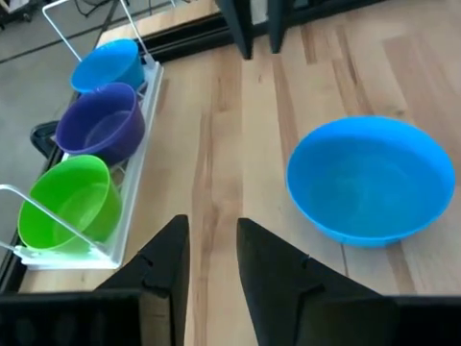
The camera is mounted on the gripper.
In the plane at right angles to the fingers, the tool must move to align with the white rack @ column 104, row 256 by 9.9 cm left and 13.8 cm down.
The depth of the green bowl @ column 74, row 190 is 39.6 cm.
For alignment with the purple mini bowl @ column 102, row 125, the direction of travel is left.
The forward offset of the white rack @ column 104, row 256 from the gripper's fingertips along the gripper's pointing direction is 18.5 cm.
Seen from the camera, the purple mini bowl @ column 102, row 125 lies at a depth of 45.1 cm.
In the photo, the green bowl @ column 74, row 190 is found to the left of the gripper.
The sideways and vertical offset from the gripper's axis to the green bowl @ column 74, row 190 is 15.5 cm left and 9.8 cm down.
